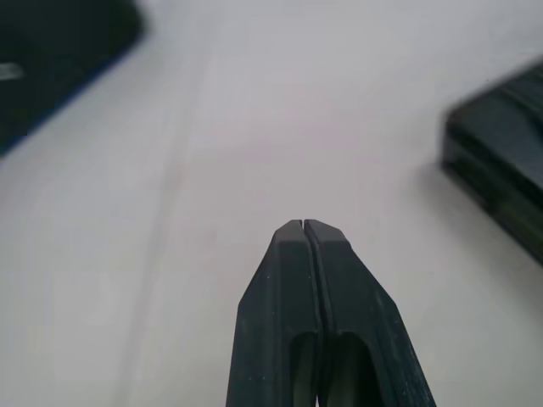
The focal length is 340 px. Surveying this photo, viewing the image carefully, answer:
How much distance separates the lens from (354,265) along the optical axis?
0.229 ft

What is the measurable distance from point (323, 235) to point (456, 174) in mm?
126

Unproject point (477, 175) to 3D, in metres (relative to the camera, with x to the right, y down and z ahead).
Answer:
(0.097, -0.014, 0.155)

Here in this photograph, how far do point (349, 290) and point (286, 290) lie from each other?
12mm

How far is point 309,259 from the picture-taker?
0.070m

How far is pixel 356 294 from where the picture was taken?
0.209 ft

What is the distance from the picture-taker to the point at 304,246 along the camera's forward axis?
0.073 m

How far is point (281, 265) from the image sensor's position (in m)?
0.068

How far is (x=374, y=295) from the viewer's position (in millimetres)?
64

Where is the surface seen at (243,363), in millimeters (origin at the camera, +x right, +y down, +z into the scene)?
(-5, 26, 55)

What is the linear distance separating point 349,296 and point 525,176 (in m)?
0.111

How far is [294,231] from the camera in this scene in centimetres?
8.1

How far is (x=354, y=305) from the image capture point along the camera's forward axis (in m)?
0.061

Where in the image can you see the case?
(509, 186)

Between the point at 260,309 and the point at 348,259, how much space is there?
22 mm
